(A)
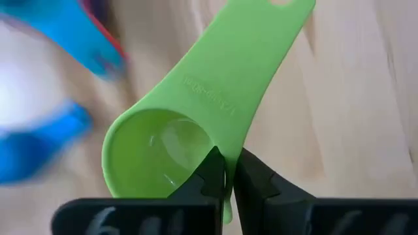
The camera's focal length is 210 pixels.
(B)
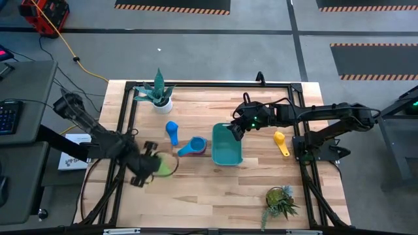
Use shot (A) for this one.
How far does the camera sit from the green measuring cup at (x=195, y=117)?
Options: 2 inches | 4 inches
4 inches
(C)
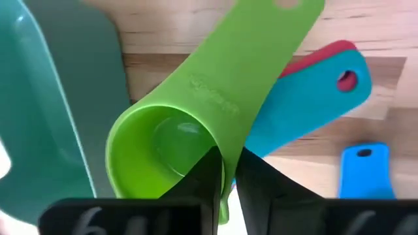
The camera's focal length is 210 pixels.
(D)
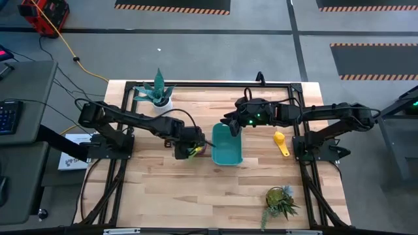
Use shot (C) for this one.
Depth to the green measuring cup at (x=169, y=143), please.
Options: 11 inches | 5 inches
5 inches
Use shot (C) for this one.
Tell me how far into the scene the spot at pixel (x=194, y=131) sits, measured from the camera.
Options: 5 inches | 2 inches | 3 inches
5 inches
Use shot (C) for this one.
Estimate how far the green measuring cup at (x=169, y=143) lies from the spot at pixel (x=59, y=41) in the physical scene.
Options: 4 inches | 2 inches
4 inches
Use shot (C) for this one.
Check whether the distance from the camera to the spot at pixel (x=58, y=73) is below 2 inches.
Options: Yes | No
No
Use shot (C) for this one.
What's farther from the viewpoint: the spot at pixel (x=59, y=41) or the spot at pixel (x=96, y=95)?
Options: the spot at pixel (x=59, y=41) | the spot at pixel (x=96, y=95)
the spot at pixel (x=96, y=95)
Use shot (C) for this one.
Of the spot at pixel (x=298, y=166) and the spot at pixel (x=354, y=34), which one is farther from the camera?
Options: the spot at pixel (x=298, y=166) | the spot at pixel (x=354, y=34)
the spot at pixel (x=298, y=166)
